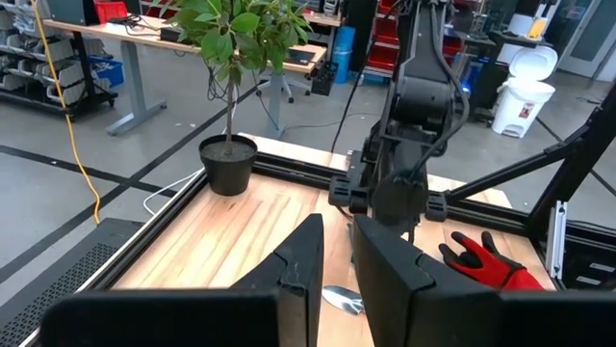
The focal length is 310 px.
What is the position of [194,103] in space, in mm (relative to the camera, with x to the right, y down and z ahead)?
(-1185, -744, 3186)

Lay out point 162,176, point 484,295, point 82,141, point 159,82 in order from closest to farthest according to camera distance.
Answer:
point 484,295, point 162,176, point 82,141, point 159,82

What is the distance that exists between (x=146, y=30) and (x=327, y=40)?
2.716 m

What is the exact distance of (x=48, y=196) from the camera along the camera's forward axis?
1795mm

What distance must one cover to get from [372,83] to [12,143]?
408.5 cm

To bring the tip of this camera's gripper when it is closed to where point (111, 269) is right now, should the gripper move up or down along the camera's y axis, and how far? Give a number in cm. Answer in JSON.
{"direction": "down", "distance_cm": 12.2}

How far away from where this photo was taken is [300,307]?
5.6 cm

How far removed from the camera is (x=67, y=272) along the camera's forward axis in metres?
0.645

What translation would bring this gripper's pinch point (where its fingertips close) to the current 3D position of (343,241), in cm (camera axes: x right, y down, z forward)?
(5.3, 10.7, 49.6)

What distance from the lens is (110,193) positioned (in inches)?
74.42

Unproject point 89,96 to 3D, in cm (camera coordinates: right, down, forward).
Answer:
(-188.9, -68.0, 264.3)

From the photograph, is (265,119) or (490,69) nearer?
(265,119)

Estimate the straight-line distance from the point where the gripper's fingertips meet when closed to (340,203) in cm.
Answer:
37.8

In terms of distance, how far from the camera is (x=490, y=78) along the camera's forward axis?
357.6 centimetres

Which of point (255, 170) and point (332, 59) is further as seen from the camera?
point (332, 59)

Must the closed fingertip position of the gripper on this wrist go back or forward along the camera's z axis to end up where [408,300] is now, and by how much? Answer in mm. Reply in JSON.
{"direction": "back", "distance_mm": 51}

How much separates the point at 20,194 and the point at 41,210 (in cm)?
22.1

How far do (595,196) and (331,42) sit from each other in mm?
3396

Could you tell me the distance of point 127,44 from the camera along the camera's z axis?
7.911 ft

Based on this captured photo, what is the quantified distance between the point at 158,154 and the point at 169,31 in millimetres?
868

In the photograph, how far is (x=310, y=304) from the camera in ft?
0.223

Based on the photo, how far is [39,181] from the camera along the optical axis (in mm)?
1888

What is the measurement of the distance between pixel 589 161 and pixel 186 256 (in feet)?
2.462

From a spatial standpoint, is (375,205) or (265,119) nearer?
(375,205)

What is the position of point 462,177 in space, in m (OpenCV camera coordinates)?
(1.288, 0.013, 2.631)

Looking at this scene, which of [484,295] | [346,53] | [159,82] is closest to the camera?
[484,295]

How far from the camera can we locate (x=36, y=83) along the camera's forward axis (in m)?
2.503
